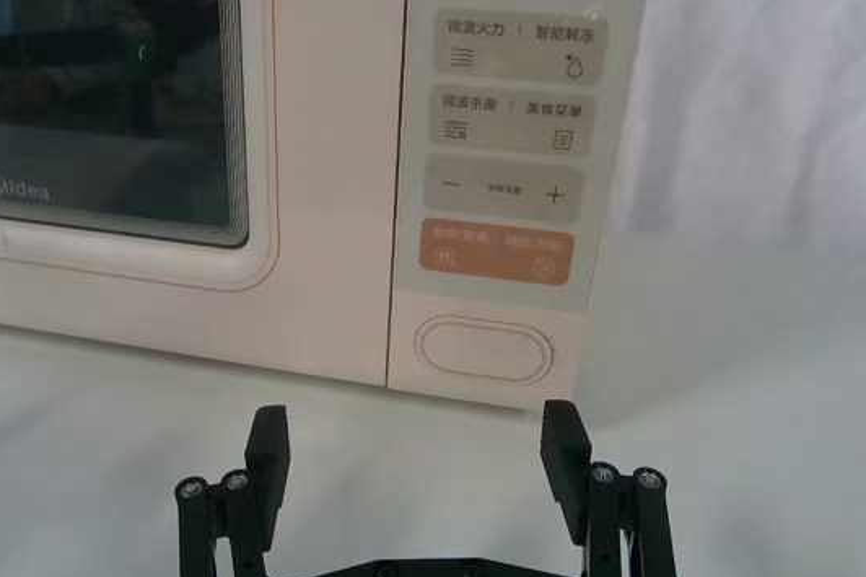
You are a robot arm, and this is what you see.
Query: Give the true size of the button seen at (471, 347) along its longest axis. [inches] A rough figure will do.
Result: around 2 inches
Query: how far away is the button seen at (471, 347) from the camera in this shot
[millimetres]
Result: around 268 millimetres
